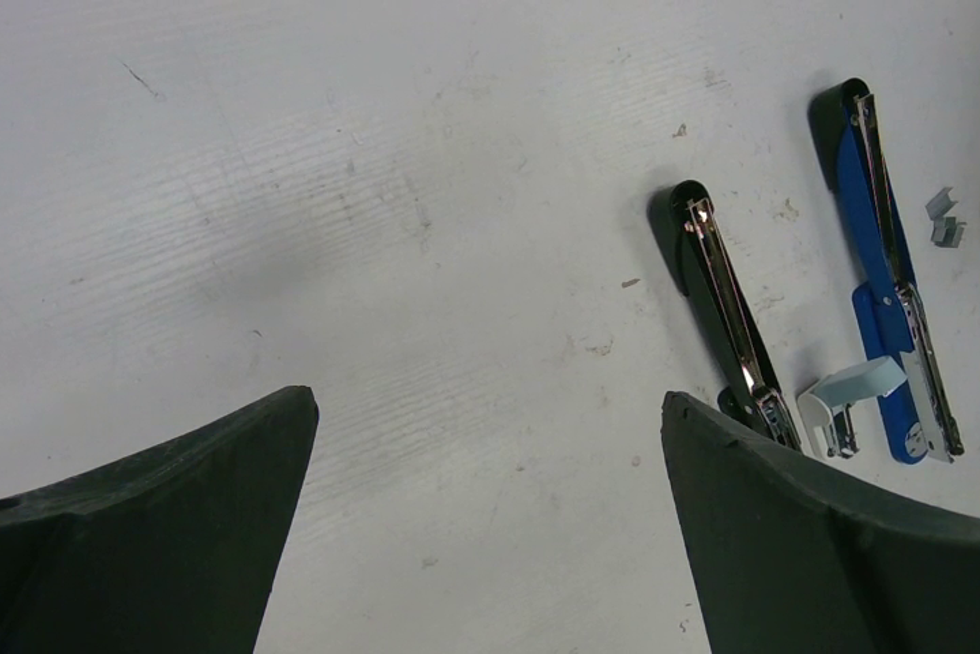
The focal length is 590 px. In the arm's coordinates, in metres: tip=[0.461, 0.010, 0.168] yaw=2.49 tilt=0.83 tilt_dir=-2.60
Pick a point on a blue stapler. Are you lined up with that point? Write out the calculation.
Blue stapler: pixel (920, 428)
Spot straight below the gripper: (384, 328)
Gap right in the picture ~ 0.397 m
Gap up in the picture ~ -0.091 m
Picture right, in the arm's axes = (cos(yaw), sin(yaw)) = (cos(2.49), sin(2.49)) = (-0.795, 0.606)
Picture up, in the arm's axes = (-sin(yaw), cos(yaw)) = (-0.606, -0.795)
Move = gap right * picture right + gap up * picture up = 0.397 * (-0.795, 0.606) + (-0.091) * (-0.606, -0.795) = (-0.260, 0.313) m
Target = tip + move = (0.461, 0.010) + (-0.260, 0.313) = (0.201, 0.323) m
Distance to move = sqrt((-0.260)**2 + 0.313**2) = 0.407 m
Lined up (within 0.02 m)? 0.407 >= 0.02, so no
